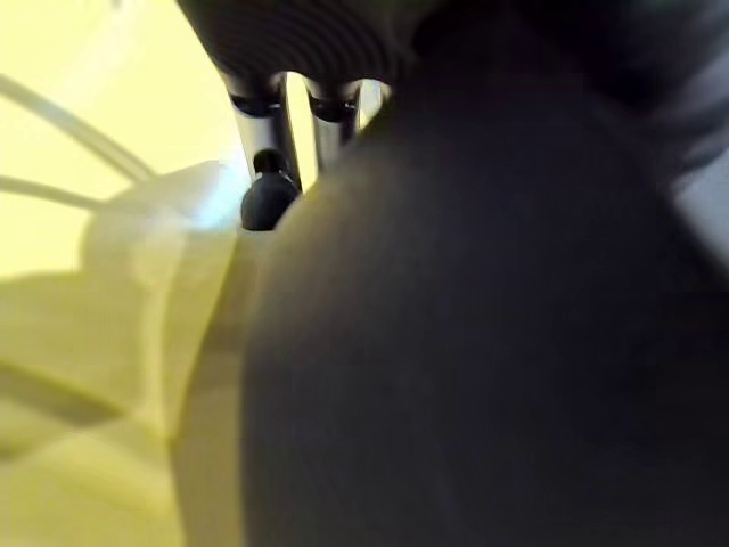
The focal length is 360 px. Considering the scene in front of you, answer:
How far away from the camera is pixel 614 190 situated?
4.8cm

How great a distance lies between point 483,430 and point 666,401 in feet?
0.064

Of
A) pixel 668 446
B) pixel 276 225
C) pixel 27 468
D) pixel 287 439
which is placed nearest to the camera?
pixel 668 446

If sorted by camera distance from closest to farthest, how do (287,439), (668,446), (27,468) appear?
(668,446) < (287,439) < (27,468)

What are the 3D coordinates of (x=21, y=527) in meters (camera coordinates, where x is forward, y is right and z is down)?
(0.129, -0.131, 0.087)

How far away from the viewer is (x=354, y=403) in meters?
0.053

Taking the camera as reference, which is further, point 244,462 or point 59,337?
point 59,337

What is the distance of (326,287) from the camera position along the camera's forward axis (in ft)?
0.201

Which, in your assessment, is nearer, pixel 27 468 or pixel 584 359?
pixel 584 359

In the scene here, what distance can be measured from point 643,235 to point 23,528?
0.209 meters

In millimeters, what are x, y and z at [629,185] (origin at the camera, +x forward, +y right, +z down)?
(49, 35, -15)

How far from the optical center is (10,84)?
0.496ft

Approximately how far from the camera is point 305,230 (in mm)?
68

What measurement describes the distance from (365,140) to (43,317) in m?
0.177

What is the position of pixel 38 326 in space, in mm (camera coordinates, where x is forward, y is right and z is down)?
(156, -147, 15)

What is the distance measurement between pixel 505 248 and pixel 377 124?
0.103 feet

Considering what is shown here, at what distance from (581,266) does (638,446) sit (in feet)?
0.071

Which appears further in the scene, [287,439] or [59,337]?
[59,337]

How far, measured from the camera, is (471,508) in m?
0.042

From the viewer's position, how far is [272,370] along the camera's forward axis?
0.212ft

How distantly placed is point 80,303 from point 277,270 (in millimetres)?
152

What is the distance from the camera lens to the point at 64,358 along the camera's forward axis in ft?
0.528

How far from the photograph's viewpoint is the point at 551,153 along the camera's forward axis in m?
0.049
